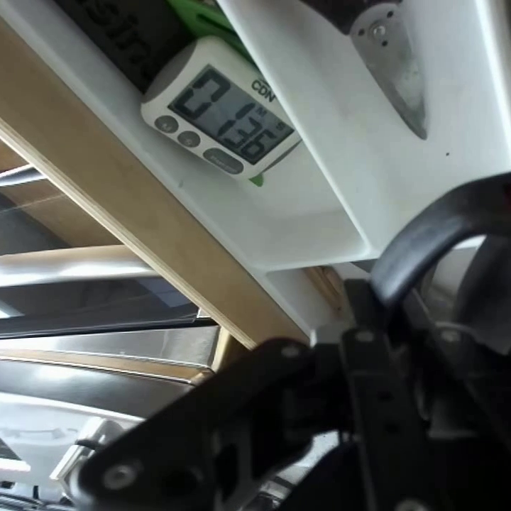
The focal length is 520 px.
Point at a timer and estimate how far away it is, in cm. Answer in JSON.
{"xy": [210, 101], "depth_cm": 27.3}
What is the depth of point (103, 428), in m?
0.41
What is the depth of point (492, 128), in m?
0.25
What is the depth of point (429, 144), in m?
0.28
